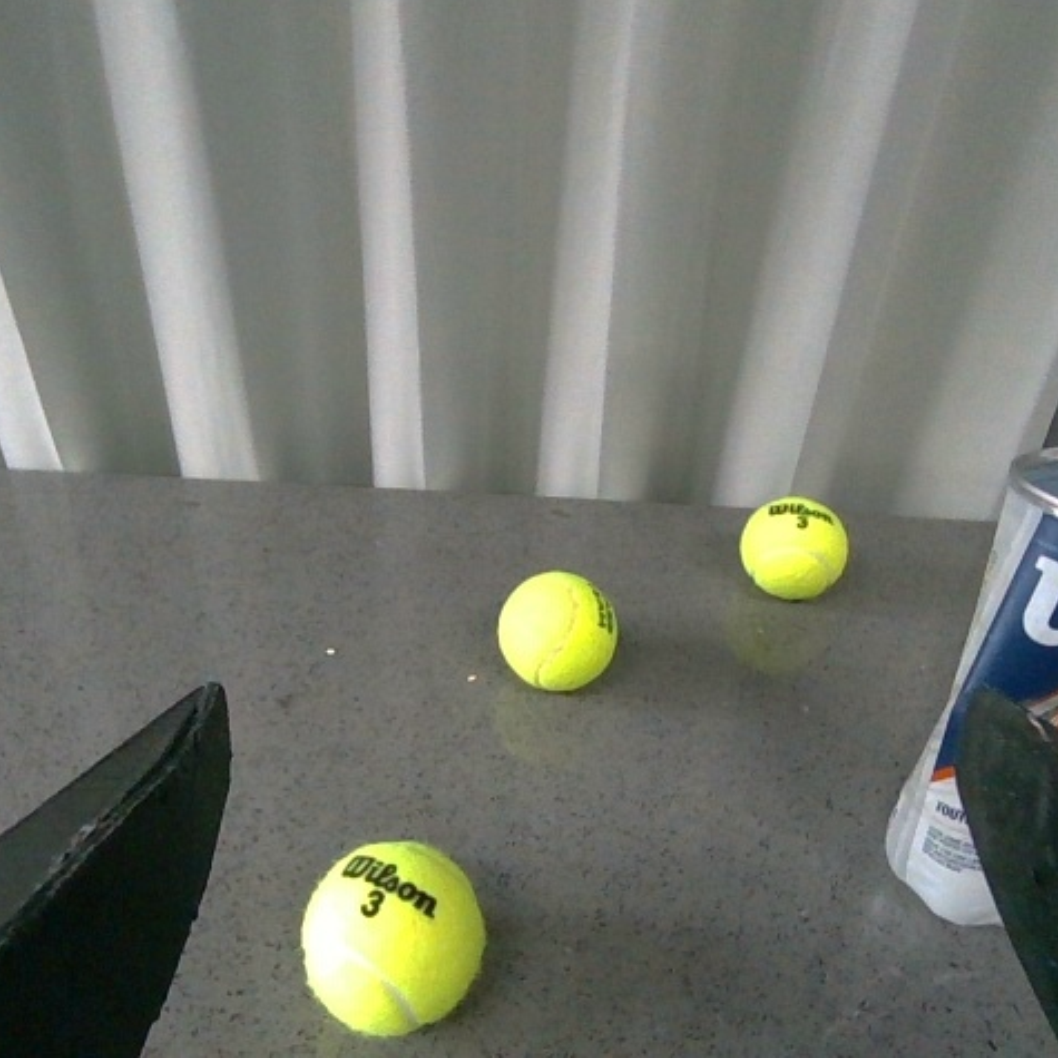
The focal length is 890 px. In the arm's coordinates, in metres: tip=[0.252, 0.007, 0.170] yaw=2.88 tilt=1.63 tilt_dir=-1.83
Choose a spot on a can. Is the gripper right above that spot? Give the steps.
Can: pixel (1041, 667)
Where the gripper would land: below the picture
Offset right in the picture ≈ 0.185 m
Offset up in the picture ≈ 0.178 m
Picture right, in the arm's axes = (cos(yaw), sin(yaw)) = (cos(2.88), sin(2.88)) = (-0.966, 0.259)
Picture up, in the arm's axes = (-sin(yaw), cos(yaw)) = (-0.259, -0.966)
Move = offset right × picture right + offset up × picture up = 0.185 × (-0.966, 0.259) + 0.178 × (-0.259, -0.966) = (-0.225, -0.124) m
Goal = tip + move = (0.252, 0.007) + (-0.225, -0.124) = (0.027, -0.117) m
Length of the move = √((-0.225)² + (-0.124)²) = 0.257 m
Lined up (within 0.02 m)? 0.257 ≥ 0.02, so no
